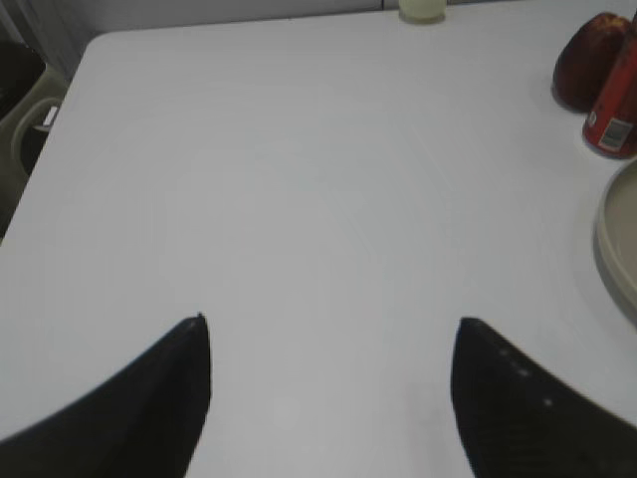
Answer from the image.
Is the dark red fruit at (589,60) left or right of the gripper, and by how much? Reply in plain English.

I'd say 23.9 cm to the right.

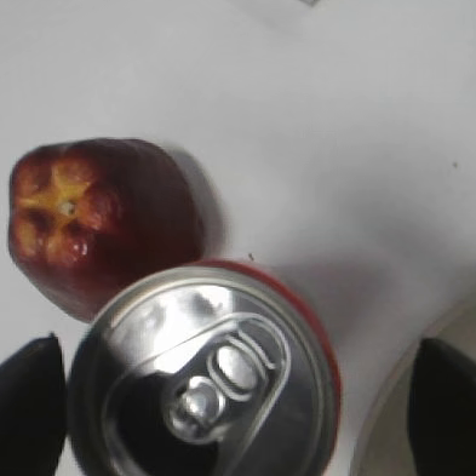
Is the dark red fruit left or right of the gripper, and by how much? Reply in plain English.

I'd say 4.2 cm to the left.

